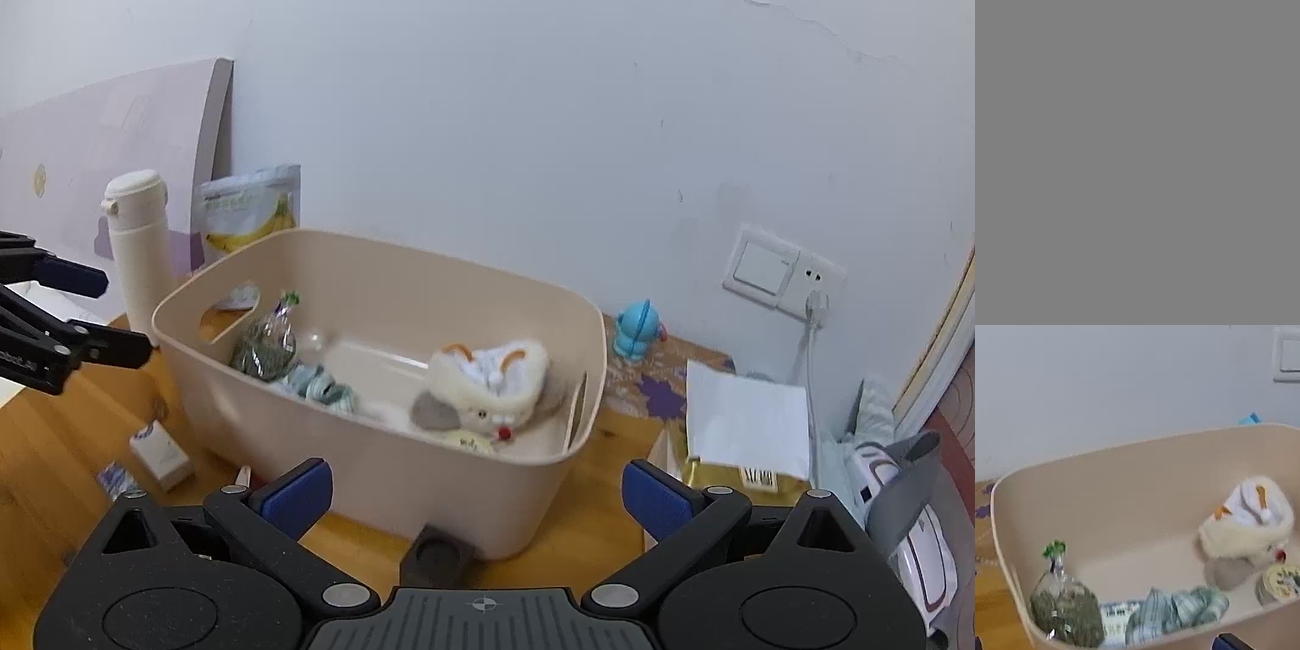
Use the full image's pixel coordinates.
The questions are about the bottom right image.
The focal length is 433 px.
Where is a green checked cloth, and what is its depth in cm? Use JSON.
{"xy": [1174, 608], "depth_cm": 29.8}
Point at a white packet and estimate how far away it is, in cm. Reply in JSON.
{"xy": [1116, 614], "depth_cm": 33.4}
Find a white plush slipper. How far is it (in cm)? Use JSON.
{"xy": [1246, 528], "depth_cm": 36.5}
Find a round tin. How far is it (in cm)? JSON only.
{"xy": [1286, 582], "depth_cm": 34.7}
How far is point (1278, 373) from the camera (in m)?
0.621
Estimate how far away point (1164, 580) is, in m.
0.390
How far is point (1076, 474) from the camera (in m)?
0.356
